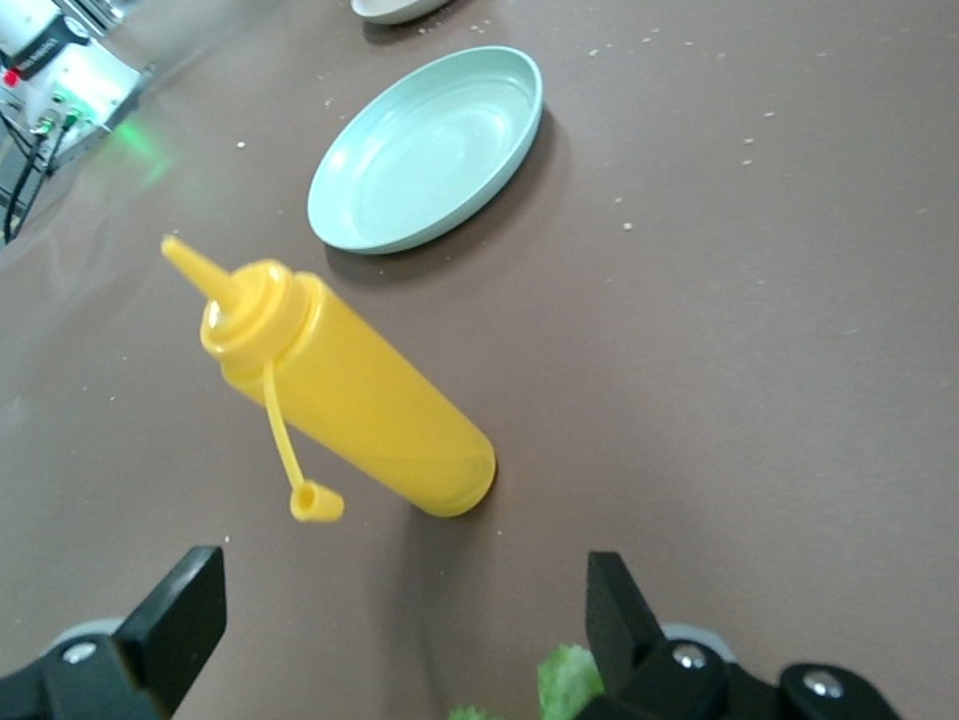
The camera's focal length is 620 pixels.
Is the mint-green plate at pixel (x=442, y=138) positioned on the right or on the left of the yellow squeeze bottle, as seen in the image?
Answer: right
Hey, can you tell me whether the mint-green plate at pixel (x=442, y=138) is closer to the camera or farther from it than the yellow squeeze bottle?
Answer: farther
